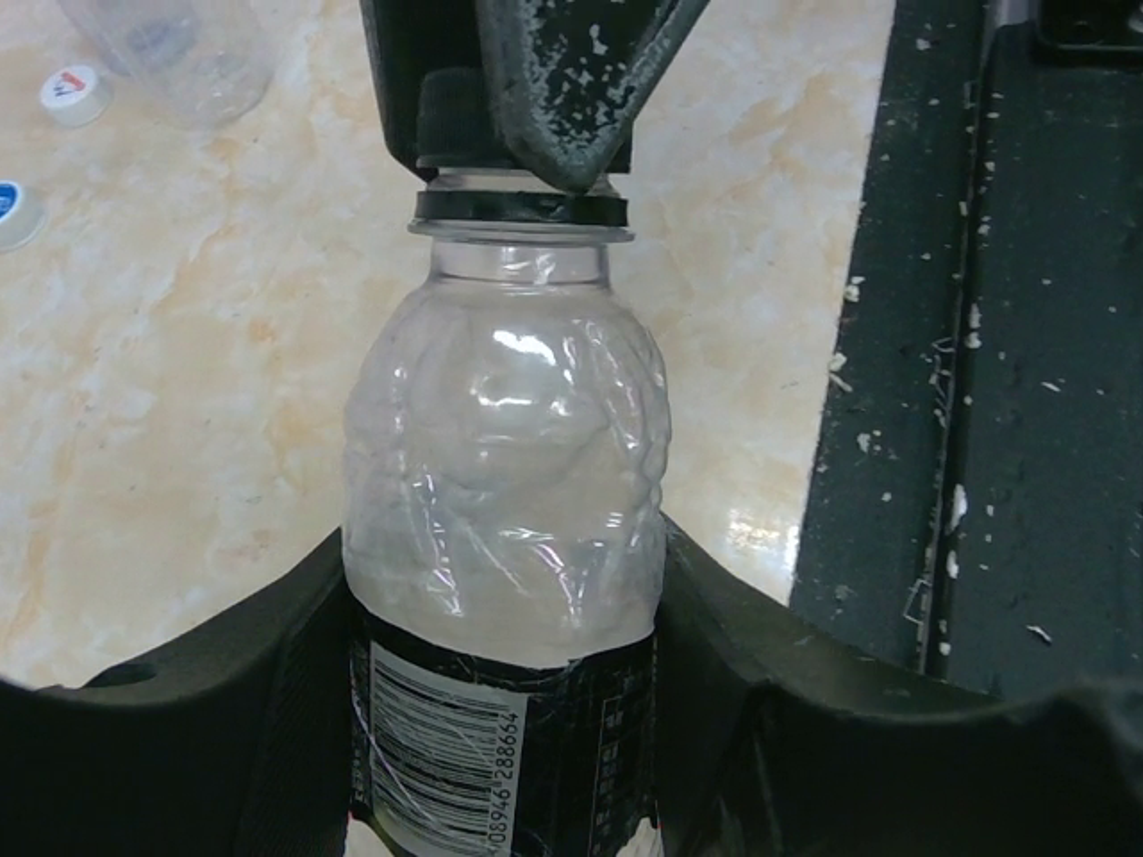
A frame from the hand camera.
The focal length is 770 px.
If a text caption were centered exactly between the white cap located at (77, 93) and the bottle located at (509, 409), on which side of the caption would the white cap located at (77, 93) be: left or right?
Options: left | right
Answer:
left
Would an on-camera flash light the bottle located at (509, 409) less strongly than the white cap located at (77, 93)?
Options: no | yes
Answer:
no
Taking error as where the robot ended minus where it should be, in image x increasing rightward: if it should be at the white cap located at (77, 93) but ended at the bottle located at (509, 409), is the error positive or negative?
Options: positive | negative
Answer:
positive
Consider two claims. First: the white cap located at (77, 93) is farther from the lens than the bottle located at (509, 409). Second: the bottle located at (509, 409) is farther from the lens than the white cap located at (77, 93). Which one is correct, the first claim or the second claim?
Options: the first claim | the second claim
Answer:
the first claim
